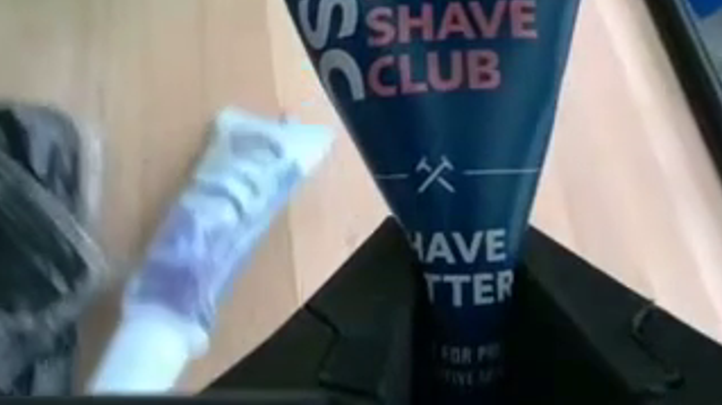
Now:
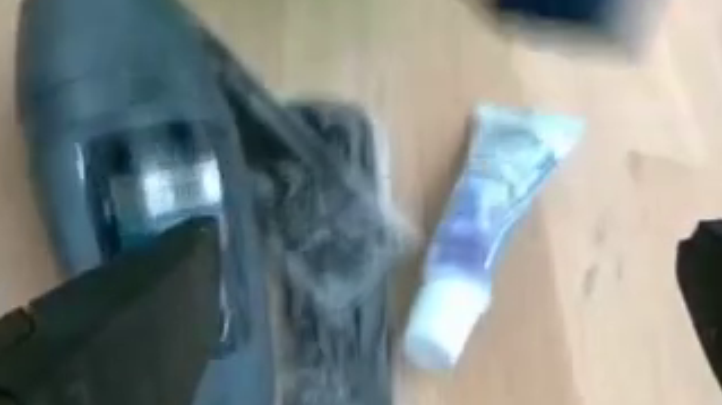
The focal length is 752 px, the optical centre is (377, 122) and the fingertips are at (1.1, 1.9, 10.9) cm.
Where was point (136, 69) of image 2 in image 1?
out of view
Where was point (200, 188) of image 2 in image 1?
out of view
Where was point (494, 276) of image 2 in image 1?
[217, 310]
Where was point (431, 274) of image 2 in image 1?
[129, 312]
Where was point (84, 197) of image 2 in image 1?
out of view
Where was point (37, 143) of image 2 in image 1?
out of view
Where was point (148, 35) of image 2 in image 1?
out of view
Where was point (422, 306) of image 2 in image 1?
[116, 352]
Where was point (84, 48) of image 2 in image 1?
out of view
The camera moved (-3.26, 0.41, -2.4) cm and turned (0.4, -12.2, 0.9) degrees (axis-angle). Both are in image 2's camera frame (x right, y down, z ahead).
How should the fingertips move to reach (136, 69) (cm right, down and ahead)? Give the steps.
In image 1: out of view, so can't triangulate
Depth by eye ≈ 16.3 cm
Right of the camera = (x − centre x) × depth ÷ focal length = (136 − 377) × 16.3 ÷ 752 = -5.2 cm
Down from the camera = (y − centre y) × depth ÷ focal length = (69 − 122) × 16.3 ÷ 752 = -1.1 cm
From the fingertips = (right, down, depth) − fingertips = (-5.2, -1.1, 16.3) − (1.1, 1.9, 10.9) = (-6.3, -3.0, 5.4) cm
Between the fingers? no
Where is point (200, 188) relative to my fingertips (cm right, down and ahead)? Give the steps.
In image 1: out of view, so can't triangulate
Depth by eye ≈ 16.1 cm
Right of the camera = (x − centre x) × depth ÷ focal length = (200 − 377) × 16.1 ÷ 752 = -3.8 cm
Down from the camera = (y − centre y) × depth ÷ focal length = (188 − 122) × 16.1 ÷ 752 = 1.4 cm
From the fingertips = (right, down, depth) − fingertips = (-3.8, 1.4, 16.1) − (1.1, 1.9, 10.9) = (-4.9, -0.5, 5.2) cm
Between the fingers? no
